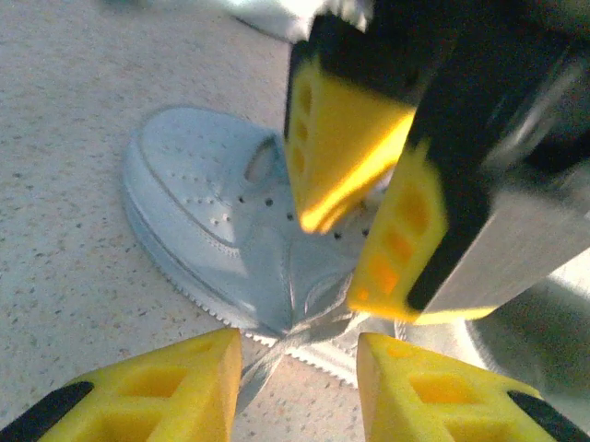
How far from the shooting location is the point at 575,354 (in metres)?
0.162

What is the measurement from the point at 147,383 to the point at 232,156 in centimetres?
12.7

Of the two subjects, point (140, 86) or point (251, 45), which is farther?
point (251, 45)

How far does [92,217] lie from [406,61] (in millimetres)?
199

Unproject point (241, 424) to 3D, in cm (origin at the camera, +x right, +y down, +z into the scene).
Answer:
(-2.8, 10.7, 18.7)

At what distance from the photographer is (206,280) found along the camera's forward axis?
186 mm

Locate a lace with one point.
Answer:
(267, 364)

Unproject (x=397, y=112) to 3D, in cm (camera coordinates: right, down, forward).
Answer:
(3.5, -3.6, 12.0)

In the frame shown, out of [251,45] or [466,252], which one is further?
[251,45]

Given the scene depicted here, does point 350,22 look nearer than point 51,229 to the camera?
Yes

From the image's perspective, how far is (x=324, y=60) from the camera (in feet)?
0.336

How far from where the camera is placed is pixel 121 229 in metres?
0.220

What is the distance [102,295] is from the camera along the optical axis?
201 millimetres

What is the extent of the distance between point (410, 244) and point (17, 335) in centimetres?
20.5

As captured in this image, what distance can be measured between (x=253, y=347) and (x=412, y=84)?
15.9cm

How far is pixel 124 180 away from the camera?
198 mm

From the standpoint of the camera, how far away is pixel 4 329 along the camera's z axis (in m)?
0.183

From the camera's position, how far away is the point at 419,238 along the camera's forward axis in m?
0.078
